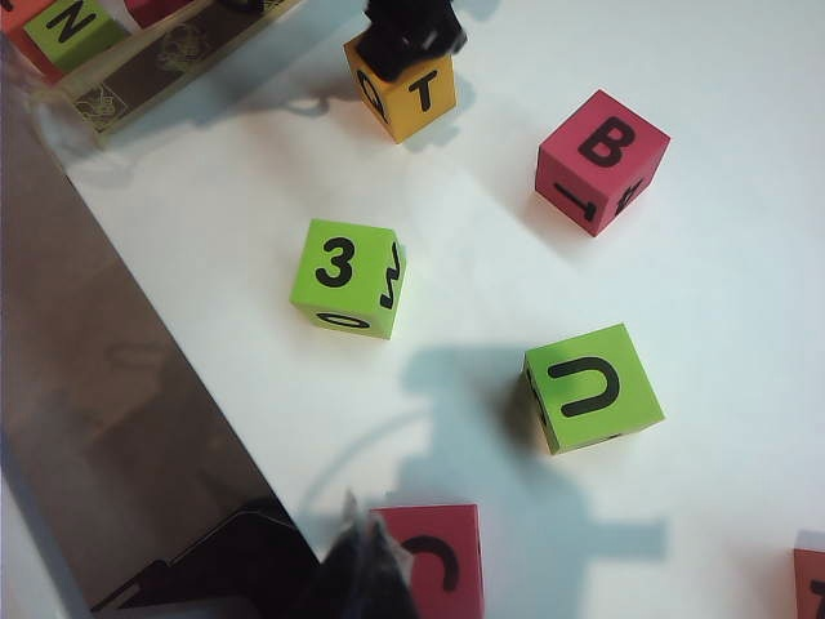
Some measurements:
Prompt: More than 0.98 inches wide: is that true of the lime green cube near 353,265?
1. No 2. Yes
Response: 2

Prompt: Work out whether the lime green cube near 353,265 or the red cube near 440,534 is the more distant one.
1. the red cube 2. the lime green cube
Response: 2

